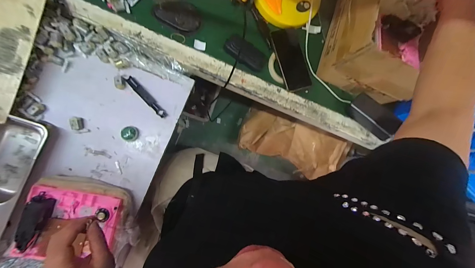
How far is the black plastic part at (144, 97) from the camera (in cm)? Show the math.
Edges: (127, 77), (166, 116)
Real span ≈ 13.0 cm
Apparent span = √((166 - 127)² + (116 - 77)²) = 55 px
Focal length ≈ 200 px
Distance = focal length · real span / apparent span = 200 · 13.0 / 55 = 47.3 cm
